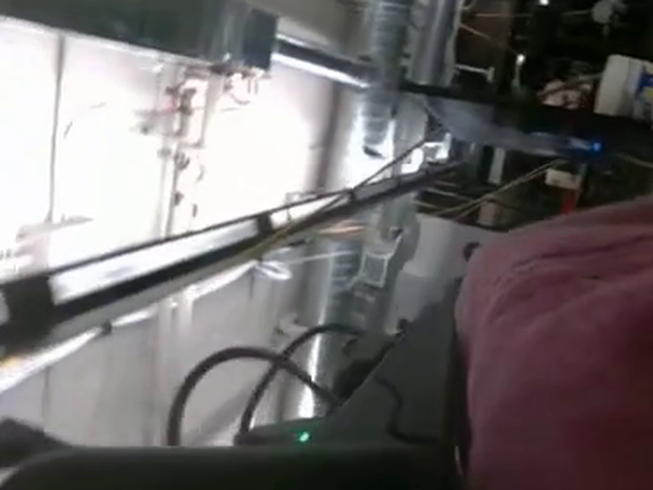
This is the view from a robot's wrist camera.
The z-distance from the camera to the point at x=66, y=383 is 291 centimetres.
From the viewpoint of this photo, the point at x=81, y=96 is 272 centimetres away.
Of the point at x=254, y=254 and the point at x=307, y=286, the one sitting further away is the point at x=307, y=286.
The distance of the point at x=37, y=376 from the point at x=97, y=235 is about 70 centimetres.
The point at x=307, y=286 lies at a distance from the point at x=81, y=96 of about 278 centimetres.
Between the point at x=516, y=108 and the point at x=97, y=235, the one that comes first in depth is the point at x=516, y=108.
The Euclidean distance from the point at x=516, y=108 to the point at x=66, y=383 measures 271 centimetres.
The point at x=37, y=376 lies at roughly 276 centimetres from the camera.
